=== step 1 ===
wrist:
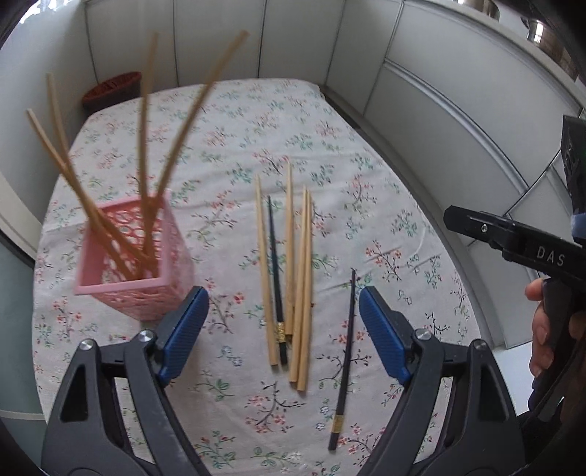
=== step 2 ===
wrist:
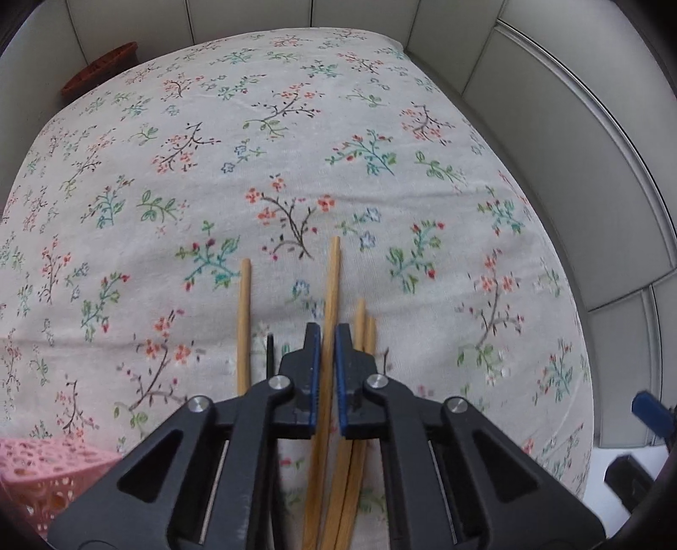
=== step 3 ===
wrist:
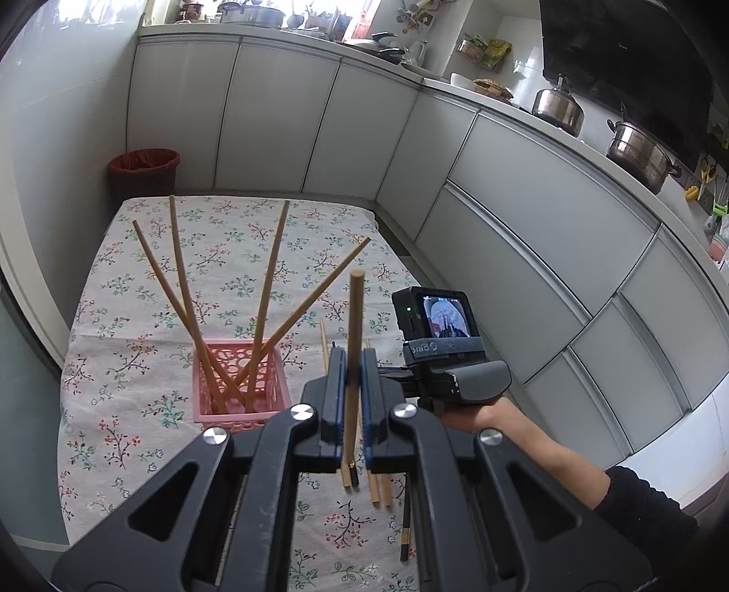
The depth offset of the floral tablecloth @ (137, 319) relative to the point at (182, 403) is 0.044 meters.
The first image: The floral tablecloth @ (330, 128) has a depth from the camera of 0.393 meters.
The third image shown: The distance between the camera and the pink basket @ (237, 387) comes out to 0.230 meters.
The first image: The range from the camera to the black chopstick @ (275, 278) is 0.227 meters.
